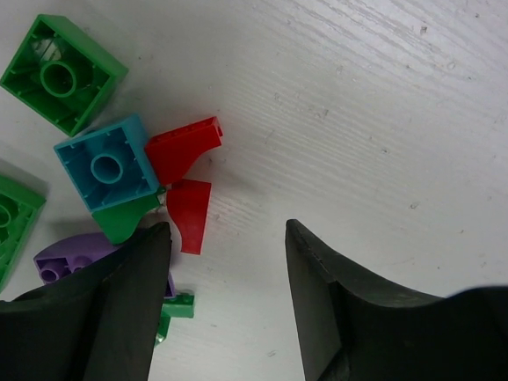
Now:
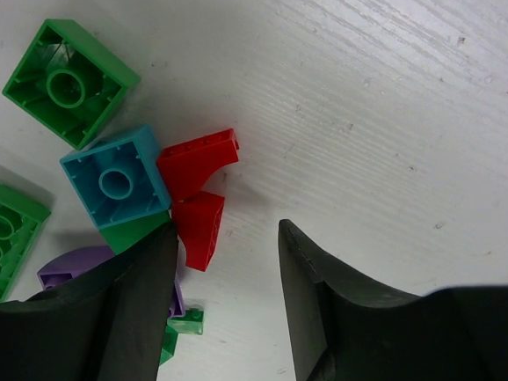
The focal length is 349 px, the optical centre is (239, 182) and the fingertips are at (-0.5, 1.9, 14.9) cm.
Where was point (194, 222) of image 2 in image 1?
[184, 207]
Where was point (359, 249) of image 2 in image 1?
[340, 230]
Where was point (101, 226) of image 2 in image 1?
[93, 209]
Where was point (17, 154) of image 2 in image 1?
[13, 145]
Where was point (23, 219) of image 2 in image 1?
[19, 207]
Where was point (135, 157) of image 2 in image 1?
[124, 143]
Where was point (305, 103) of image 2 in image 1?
[283, 91]
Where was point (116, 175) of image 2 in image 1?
[107, 160]
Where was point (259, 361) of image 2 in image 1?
[250, 344]
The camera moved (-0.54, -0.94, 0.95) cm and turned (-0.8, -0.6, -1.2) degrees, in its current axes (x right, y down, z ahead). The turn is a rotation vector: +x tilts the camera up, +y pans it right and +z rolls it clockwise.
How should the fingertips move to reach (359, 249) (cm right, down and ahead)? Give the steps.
Same point in image 1: (340, 230)
Lens distortion: small
Without the rotation = (340, 230) rotated by (0.8, 0.6, 1.2) degrees = (343, 227)
Disparity in y = 227 − 249 = -22 px
Pixels from centre = 227 − 182 = 45 px
Depth = (focal length × move down − pixels from centre × move ahead) ÷ disparity = (349 × (-0.94) − 45 × 0.95) ÷ (-22) = (-328.06 − 42.75) ÷ (-22) = -370.81 ÷ (-22) = 16.9 cm
Right of the camera = (x − centre x) × depth ÷ focal length = (359 − 239) × 16.9 ÷ 349 = 5.8 cm
Down from the camera = (y − centre y) × depth ÷ focal length = (249 − 182) × 16.9 ÷ 349 = 3.2 cm
From the fingertips = (right, down, depth) − fingertips = (5.8, 3.2, 16.9) − (-0.5, 1.9, 14.9) = (6.3, 1.3, 2.0) cm
Would closing now pinch that exact spot? no
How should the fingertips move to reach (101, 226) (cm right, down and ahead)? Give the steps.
Same point in image 1: (93, 209)
Lens distortion: small
Without the rotation = (93, 209) rotated by (0.8, 0.6, 1.2) degrees = (97, 201)
Disparity in y = 201 − 226 = -25 px
Pixels from centre = 201 − 182 = 19 px
Depth = (focal length × move down − pixels from centre × move ahead) ÷ disparity = (349 × (-0.94) − 19 × 0.95) ÷ (-25) = (-328.06 − 18.05) ÷ (-25) = -346.11 ÷ (-25) = 13.8 cm
Right of the camera = (x − centre x) × depth ÷ focal length = (101 − 239) × 13.8 ÷ 349 = -5.5 cm
Down from the camera = (y − centre y) × depth ÷ focal length = (226 − 182) × 13.8 ÷ 349 = 1.7 cm
From the fingertips = (right, down, depth) − fingertips = (-5.5, 1.7, 13.8) − (-0.5, 1.9, 14.9) = (-5.0, -0.2, -1.1) cm
Would closing now pinch that exact spot? maybe
